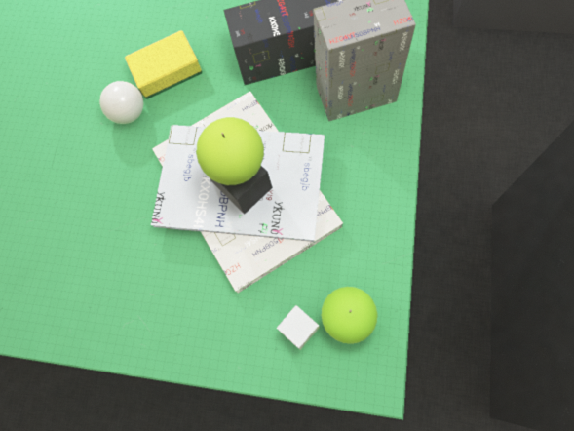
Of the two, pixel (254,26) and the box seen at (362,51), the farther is pixel (254,26).
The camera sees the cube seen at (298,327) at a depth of 58.8 cm.
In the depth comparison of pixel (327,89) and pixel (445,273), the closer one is pixel (327,89).
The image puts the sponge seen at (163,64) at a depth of 70.7 cm.
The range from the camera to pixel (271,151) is 66.5 cm.
